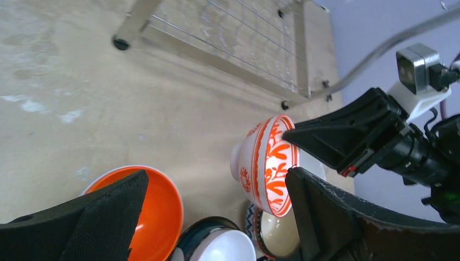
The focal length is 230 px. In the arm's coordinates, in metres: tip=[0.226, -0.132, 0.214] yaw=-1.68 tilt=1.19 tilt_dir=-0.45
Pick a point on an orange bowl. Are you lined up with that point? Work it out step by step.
Orange bowl: pixel (158, 228)
Spot straight below the gripper: (122, 180)
Offset right in the picture ≈ 0.034 m
Offset up in the picture ≈ -0.056 m
Picture right, in the arm's axes = (cos(yaw), sin(yaw)) = (cos(-1.68), sin(-1.68)) = (-0.109, -0.994)
Picture up, in the arm's axes = (-sin(yaw), cos(yaw)) = (0.994, -0.109)
Move = offset right · picture right + offset up · picture up = 0.034 · (-0.109, -0.994) + (-0.056) · (0.994, -0.109) = (-0.059, -0.028) m
New position = tip + move = (0.226, -0.132) + (-0.059, -0.028) = (0.167, -0.160) m
Distance to move = √((-0.059)² + (-0.028)²) = 0.065 m
Lined up (within 0.02 m)? 0.065 ≥ 0.02, so no
